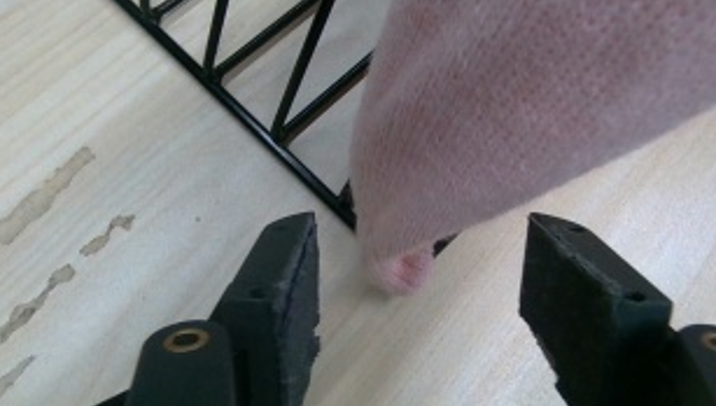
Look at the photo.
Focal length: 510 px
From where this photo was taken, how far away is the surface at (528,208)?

17.4 cm

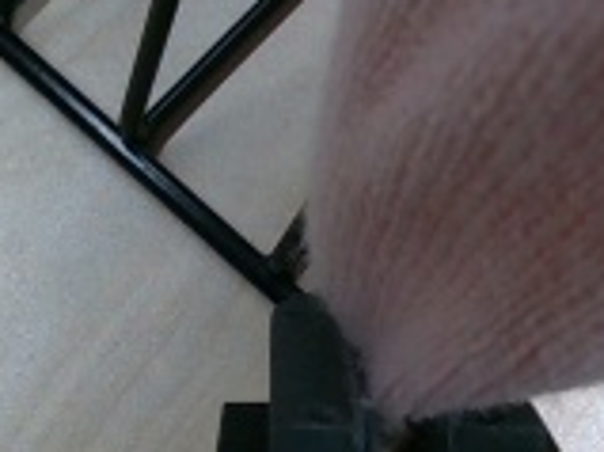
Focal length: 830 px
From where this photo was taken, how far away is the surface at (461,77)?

6.4 cm

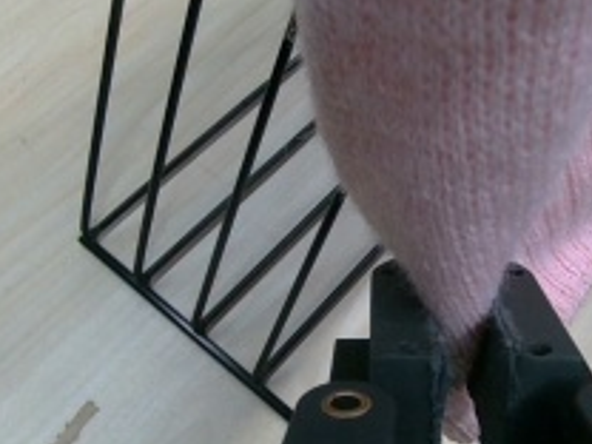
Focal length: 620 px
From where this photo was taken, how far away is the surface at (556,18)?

5.9 cm

